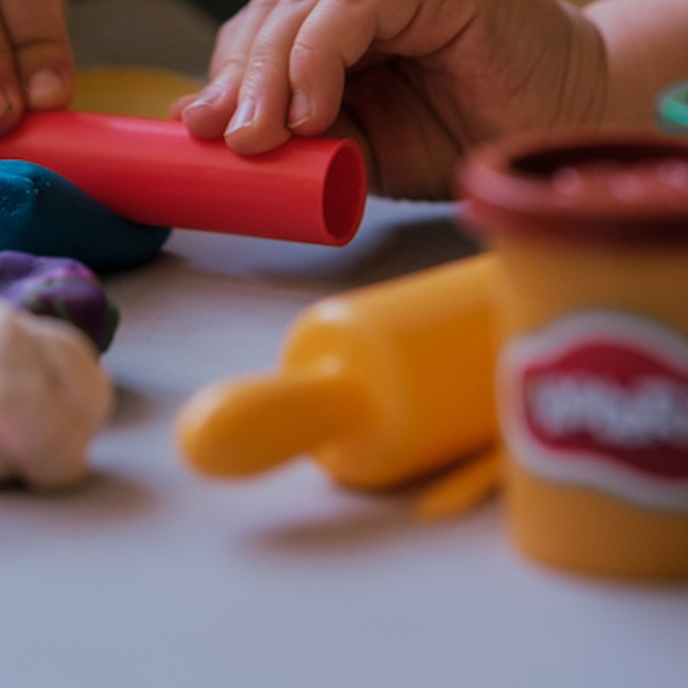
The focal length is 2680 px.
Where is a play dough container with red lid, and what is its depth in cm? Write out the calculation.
Position in the image: (645, 343)
Edge pixels: (645, 130), (645, 577)
Apparent size = 577 - 130 = 447 px
Real size ≈ 7.3 cm
Depth = focal length · real size / apparent size = 2680 · 7.3 / 447 = 43.8 cm
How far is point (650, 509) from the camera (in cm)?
44.5
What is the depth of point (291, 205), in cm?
59.8
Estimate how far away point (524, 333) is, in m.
0.441
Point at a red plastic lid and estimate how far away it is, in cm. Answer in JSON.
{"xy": [645, 187], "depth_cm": 43.9}
